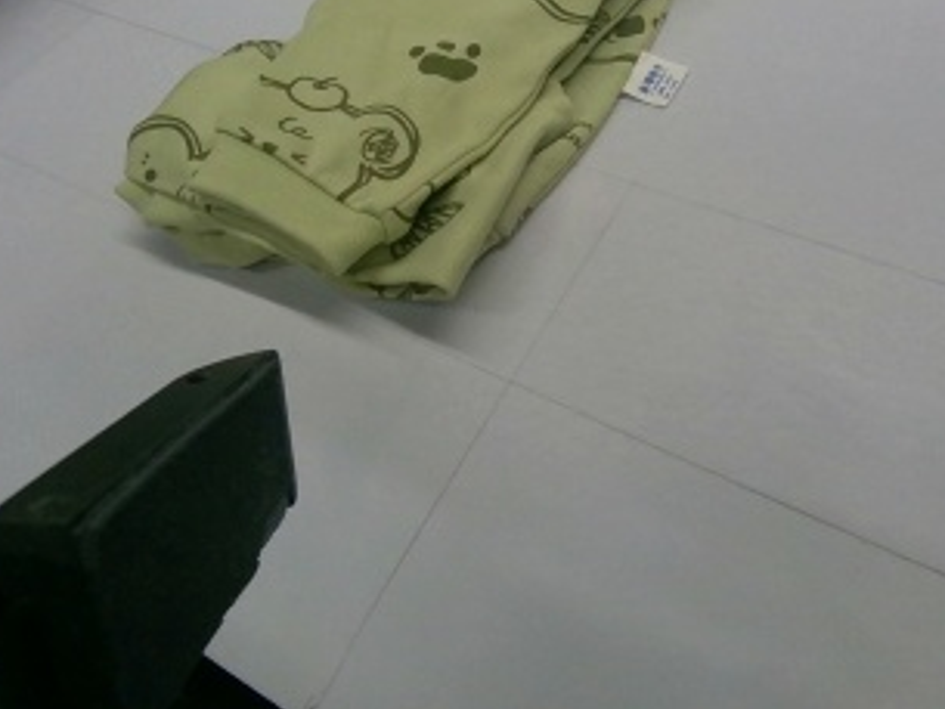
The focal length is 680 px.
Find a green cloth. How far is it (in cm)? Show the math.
Pixel: (354, 150)
Edges: (131, 134), (593, 134)
Apparent size = 593 - 131 = 462 px
True size ~ 16.9 cm
Depth = focal length * true size / apparent size = 680 * 16.9 / 462 = 24.9 cm
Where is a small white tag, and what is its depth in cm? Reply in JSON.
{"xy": [658, 75], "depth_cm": 28.0}
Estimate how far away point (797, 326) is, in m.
0.216
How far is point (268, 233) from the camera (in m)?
0.217
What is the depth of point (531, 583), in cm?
18.4
